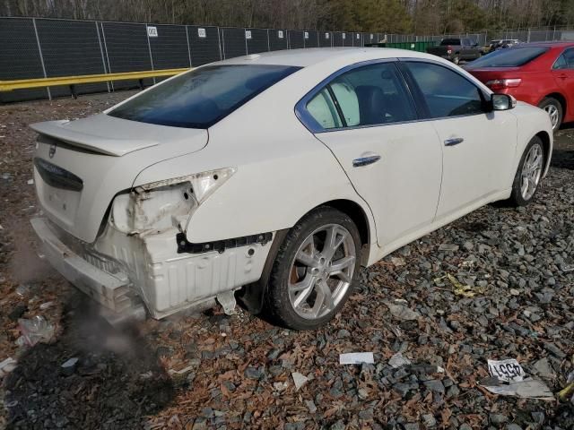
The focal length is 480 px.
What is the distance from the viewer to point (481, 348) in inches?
110

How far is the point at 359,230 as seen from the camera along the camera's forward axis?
3.17m

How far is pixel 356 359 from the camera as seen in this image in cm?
273

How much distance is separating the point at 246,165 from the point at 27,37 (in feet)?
47.0

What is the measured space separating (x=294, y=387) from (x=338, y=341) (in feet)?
1.56

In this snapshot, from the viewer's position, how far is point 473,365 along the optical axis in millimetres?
2666

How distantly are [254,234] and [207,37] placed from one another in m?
19.7

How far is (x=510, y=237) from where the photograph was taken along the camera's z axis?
4.27 m

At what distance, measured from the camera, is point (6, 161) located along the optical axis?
666 cm

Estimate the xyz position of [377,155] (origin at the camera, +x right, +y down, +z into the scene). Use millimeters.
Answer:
(563, -373, 3014)

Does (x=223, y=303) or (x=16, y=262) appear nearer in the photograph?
(x=223, y=303)

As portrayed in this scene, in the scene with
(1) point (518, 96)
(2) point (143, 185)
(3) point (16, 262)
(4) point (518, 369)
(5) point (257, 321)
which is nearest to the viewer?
(2) point (143, 185)

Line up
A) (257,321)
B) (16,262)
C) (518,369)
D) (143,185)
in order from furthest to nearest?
(16,262), (257,321), (518,369), (143,185)

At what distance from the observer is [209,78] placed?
332 centimetres

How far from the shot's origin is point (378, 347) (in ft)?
9.34

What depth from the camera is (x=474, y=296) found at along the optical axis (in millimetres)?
3357

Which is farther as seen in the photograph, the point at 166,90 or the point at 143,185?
the point at 166,90

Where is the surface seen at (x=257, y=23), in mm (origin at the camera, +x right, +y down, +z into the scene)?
(-2224, -14610, 36781)

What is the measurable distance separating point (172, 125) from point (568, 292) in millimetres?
2883

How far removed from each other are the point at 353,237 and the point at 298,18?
43130 mm

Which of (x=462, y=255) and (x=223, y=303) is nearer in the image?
(x=223, y=303)

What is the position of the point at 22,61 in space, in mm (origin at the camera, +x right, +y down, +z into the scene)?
(-7530, -4385, 13742)

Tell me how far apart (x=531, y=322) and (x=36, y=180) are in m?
3.27
